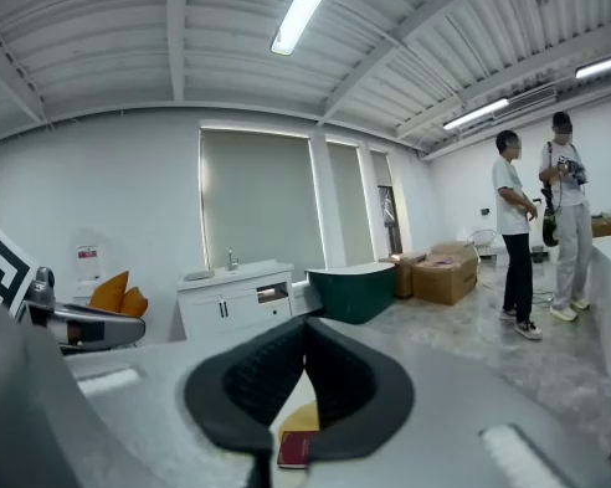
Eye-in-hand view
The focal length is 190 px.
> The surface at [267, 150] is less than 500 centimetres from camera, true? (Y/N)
Y
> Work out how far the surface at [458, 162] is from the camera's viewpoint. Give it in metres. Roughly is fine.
3.30 metres
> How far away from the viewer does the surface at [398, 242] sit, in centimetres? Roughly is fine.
353 centimetres
